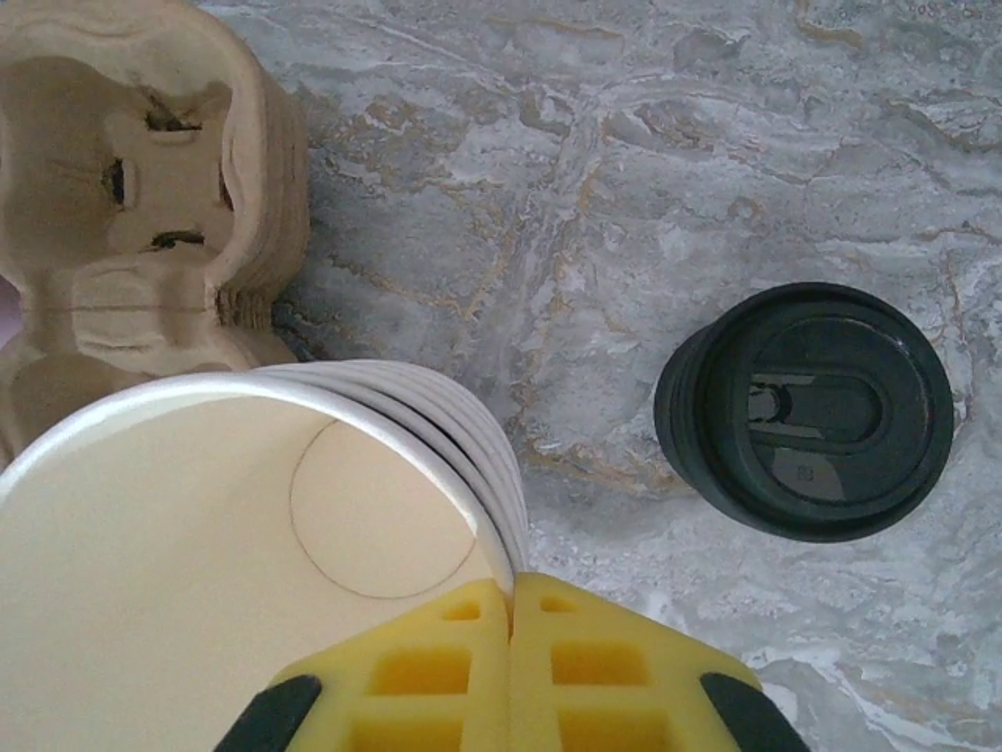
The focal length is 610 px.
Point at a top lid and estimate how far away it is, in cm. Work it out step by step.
Location: (825, 422)
Edge pixels: (825, 284), (825, 539)
Size in pixels = 539 − 284 = 255 px
Actual size ≈ 8.6 cm
Distance = focal length × actual size ÷ size in pixels = 610 × 8.6 ÷ 255 = 20.6 cm
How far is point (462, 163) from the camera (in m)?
0.295
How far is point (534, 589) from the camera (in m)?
0.085
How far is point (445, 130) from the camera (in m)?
0.296
